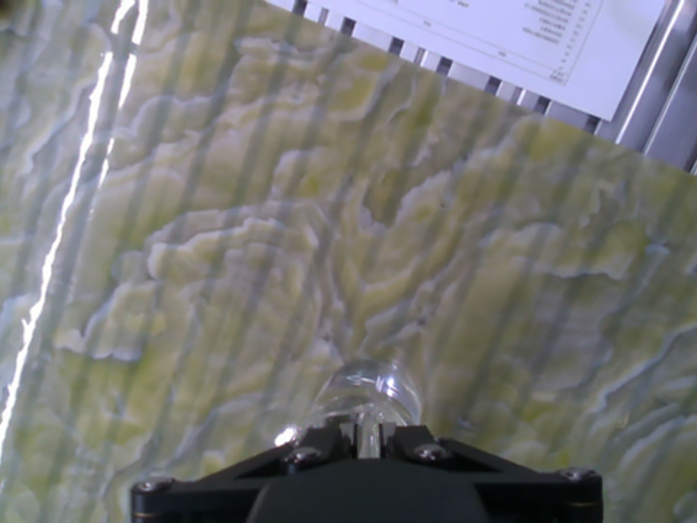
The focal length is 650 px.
(1) 69cm — is the spot at column 427, row 307 closer than that to the camera?
Solution: yes
(2) Is it the case that the spot at column 292, row 419 lies farther from the camera than the spot at column 593, row 160?
Solution: yes
(3) What's the depth to the spot at column 125, row 112 (cm)? Roughly is fine. Digits only.
Solution: 54
(4) Depth check: which is nearer the camera, the spot at column 87, row 493 or the spot at column 617, row 365?
Solution: spot at column 617, row 365
(5) camera to the spot at column 324, row 378 distance pls
Answer in cm. Roughly is fine. Digits only.
Solution: 56
